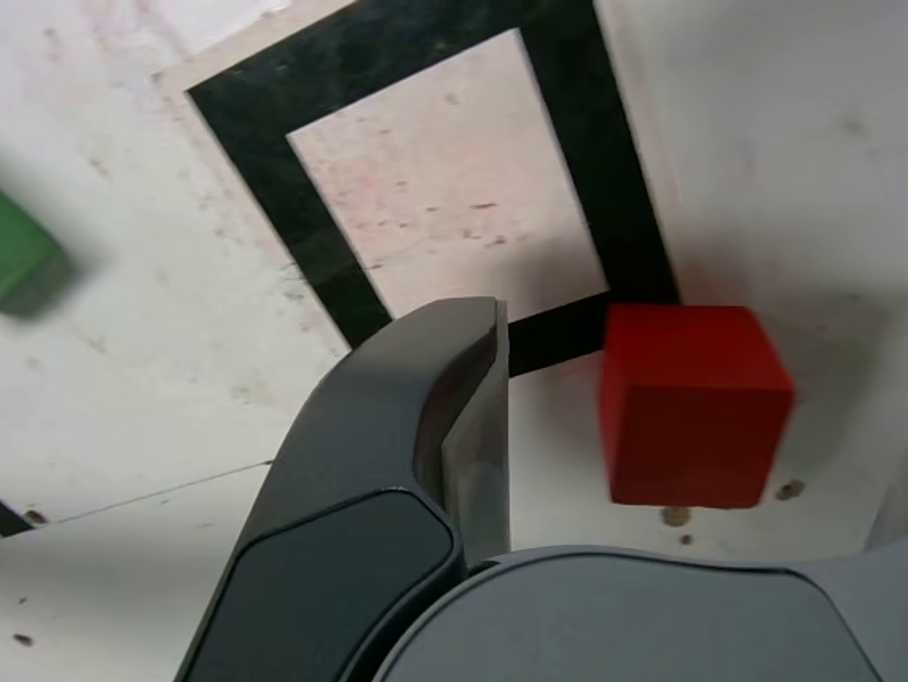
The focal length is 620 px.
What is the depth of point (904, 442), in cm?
19.7
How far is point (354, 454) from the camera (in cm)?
8.2
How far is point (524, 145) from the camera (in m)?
0.153
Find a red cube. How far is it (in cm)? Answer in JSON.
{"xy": [696, 402], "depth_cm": 14.0}
